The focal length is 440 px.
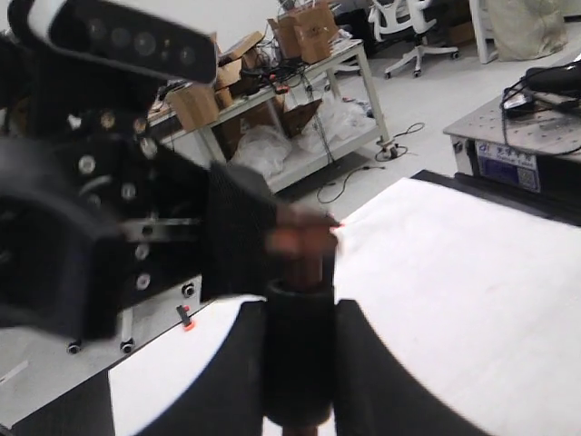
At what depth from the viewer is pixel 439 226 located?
66.1 centimetres

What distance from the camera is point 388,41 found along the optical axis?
3633 mm

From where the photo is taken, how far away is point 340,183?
2629 mm

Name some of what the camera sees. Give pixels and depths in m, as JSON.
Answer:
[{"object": "sleeve", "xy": [298, 354], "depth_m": 0.106}]

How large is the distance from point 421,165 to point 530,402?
2.097 metres

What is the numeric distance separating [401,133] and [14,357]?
2.541 meters

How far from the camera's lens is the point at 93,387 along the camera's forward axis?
65.7cm

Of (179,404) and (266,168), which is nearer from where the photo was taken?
(179,404)

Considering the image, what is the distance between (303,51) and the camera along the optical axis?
241.3 cm

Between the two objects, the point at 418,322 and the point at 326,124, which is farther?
the point at 326,124

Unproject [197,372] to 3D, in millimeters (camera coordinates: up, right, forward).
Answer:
(-231, -130, 596)

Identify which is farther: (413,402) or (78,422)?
(78,422)

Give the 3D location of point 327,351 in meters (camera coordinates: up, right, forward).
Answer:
(-0.036, 0.008, 0.106)

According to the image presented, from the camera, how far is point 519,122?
2.370ft

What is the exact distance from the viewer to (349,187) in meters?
2.537

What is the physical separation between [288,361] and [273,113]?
3.115 metres

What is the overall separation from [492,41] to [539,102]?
9.514 ft

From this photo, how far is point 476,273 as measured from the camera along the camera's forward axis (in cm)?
55.2
